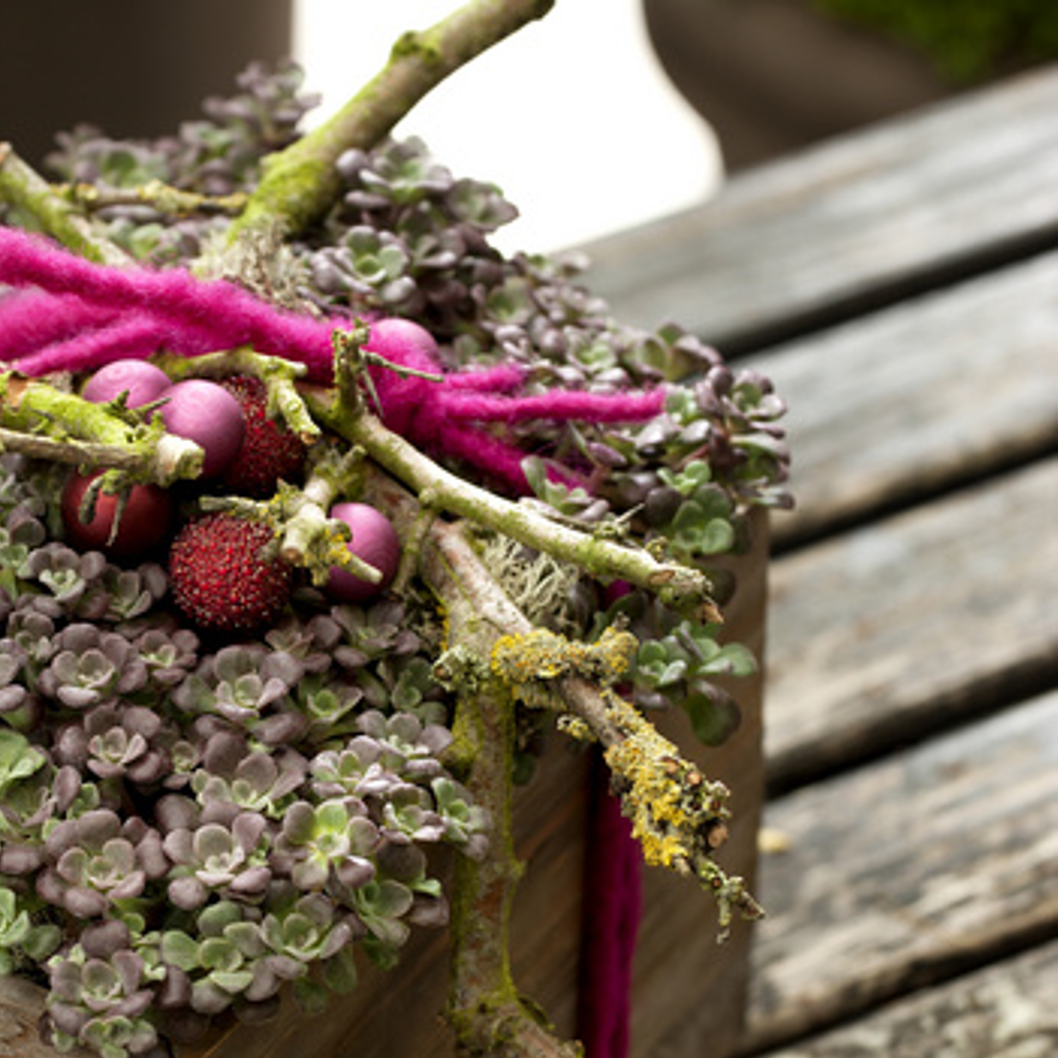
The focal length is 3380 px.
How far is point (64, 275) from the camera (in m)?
0.667
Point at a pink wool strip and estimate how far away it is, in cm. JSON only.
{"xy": [233, 318], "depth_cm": 66.3}
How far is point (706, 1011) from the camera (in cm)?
78.7
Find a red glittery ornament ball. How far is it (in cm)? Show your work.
Location: (227, 574)
Opposite edges: (185, 529), (272, 619)
Span in the image = √((272 − 185)² + (619 − 529)²) = 125 px
Physical span ≈ 2.4 cm
Distance from the camera = focal length × physical span / span in the image = 3380 × 2.4 / 125 = 64.9 cm
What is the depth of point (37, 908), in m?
0.603
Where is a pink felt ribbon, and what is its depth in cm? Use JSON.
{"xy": [607, 966], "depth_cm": 71.6}
